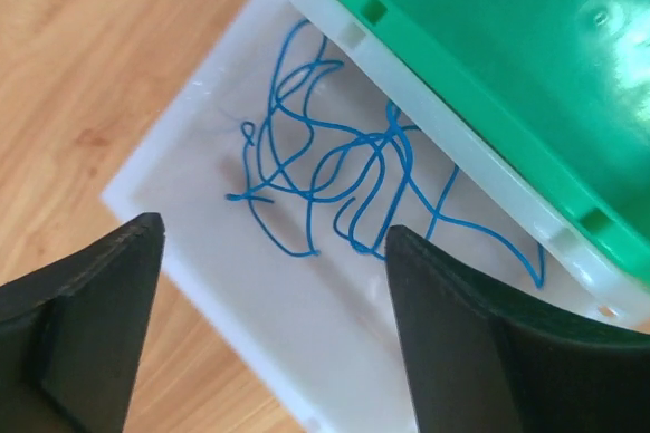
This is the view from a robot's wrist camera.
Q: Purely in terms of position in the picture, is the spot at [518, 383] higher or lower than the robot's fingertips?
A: lower
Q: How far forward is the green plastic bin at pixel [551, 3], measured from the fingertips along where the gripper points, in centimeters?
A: 10.0 centimeters
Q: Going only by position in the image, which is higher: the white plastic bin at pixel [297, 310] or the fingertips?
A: the fingertips
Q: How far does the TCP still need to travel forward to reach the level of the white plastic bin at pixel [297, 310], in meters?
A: 0.010 meters
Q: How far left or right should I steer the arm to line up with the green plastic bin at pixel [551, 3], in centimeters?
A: right by 11.3 centimeters
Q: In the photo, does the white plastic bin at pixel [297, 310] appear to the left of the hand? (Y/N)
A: N
